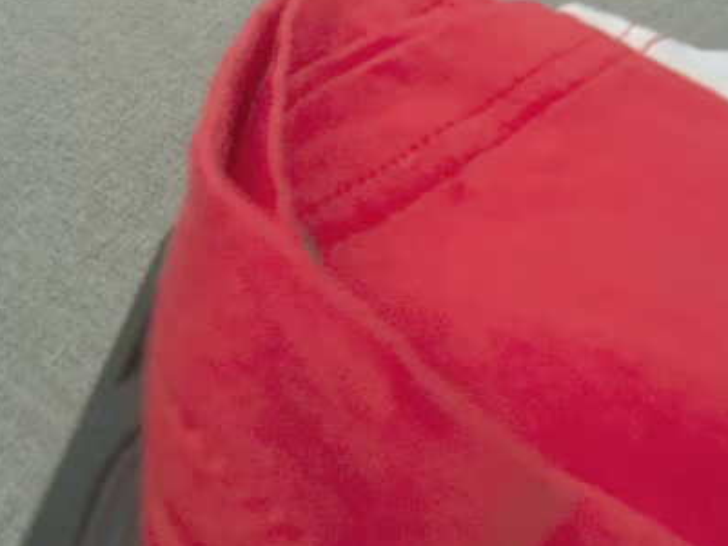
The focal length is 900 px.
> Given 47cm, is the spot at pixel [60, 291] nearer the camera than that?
yes
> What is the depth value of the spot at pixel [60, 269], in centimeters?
approx. 21cm
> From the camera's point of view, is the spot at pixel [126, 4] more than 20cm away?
yes
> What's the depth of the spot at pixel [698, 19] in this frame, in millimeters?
approx. 249mm
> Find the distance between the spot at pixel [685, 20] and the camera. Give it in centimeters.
approx. 25cm
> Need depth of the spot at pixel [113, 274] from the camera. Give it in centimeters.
approx. 21cm
